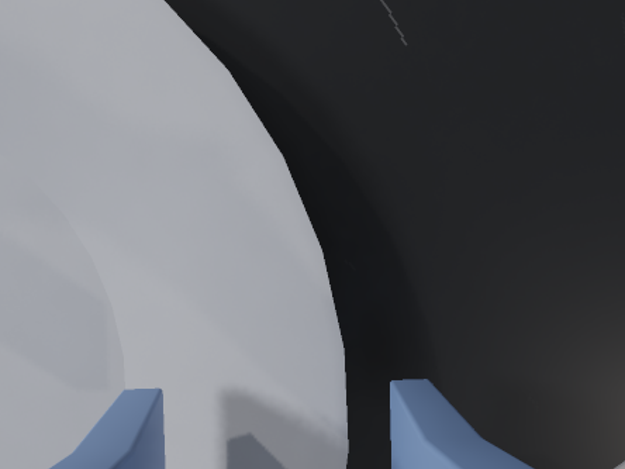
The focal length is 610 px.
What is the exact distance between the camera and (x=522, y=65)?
15.3 centimetres

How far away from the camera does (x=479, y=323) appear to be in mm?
161

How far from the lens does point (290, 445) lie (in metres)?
0.145

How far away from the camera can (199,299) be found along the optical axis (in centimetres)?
14.7

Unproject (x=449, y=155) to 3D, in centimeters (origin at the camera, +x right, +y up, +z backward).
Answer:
(3.5, 2.0, -15.5)

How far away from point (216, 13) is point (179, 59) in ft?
0.082

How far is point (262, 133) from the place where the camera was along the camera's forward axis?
5.25 inches

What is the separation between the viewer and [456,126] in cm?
15.4

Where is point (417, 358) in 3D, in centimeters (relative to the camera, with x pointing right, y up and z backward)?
(2.7, -3.1, -16.1)

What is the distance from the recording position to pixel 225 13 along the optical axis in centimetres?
15.0

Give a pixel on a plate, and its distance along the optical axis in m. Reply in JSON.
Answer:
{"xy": [21, 233], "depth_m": 0.151}

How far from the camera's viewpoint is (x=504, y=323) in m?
0.161
